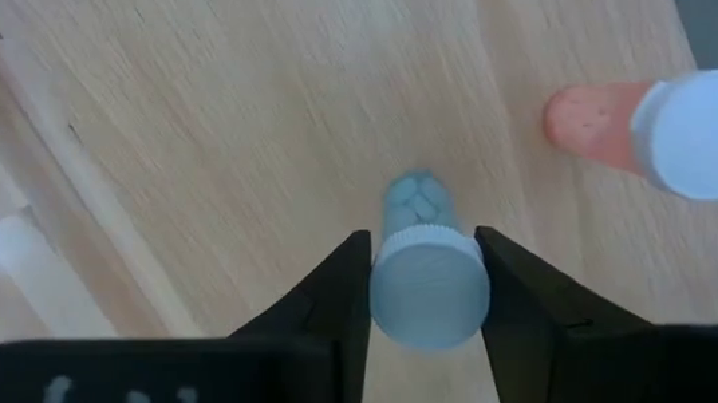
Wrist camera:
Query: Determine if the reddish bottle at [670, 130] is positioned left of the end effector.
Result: No
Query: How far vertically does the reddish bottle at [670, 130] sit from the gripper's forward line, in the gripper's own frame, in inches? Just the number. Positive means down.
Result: -1.3
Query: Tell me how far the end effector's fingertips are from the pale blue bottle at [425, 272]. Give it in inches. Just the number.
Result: 0.9
